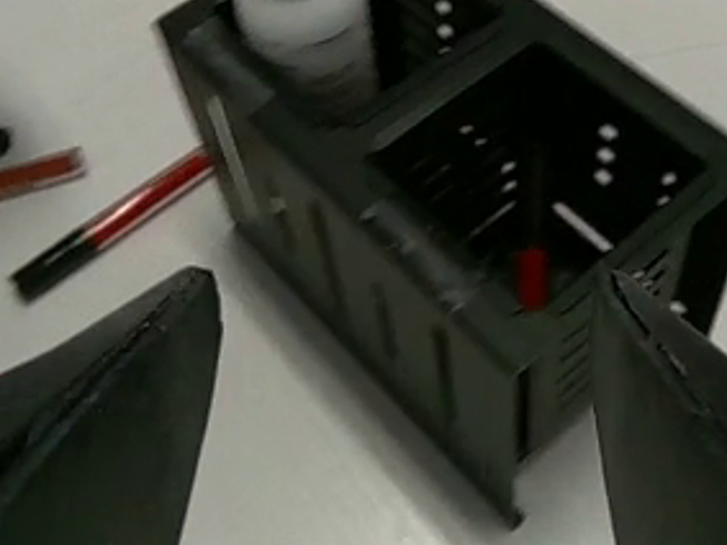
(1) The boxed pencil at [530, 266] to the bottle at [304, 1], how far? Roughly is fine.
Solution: around 15 cm
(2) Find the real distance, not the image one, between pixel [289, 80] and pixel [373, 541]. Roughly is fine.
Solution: around 17 cm
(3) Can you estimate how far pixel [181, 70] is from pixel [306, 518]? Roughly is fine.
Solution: around 17 cm
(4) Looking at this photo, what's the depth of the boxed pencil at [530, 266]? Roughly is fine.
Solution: around 41 cm
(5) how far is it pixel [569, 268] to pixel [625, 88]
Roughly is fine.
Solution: around 11 cm
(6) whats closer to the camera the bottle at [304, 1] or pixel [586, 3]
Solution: the bottle at [304, 1]
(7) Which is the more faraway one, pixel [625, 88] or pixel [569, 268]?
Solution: pixel [569, 268]
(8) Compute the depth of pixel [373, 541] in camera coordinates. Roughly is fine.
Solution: around 38 cm
